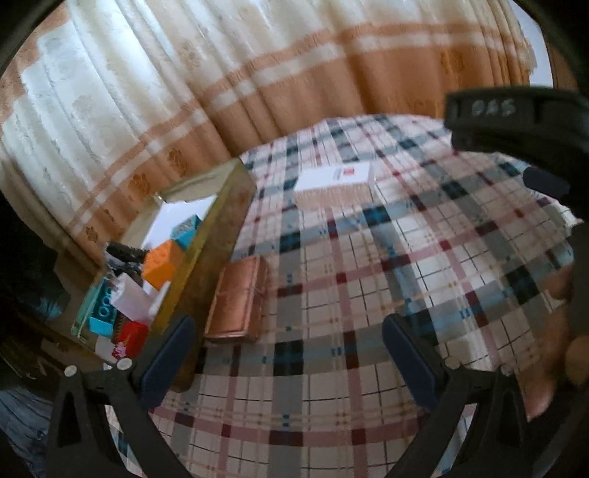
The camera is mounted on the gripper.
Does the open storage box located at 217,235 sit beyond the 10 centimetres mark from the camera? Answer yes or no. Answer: yes
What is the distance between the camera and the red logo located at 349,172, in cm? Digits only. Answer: 19.9
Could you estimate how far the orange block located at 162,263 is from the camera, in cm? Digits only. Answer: 19.4
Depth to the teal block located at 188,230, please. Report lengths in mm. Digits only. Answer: 231
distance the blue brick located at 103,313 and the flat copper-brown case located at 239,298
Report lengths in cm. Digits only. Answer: 18.3
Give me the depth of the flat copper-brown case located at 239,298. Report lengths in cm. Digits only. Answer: 16.5
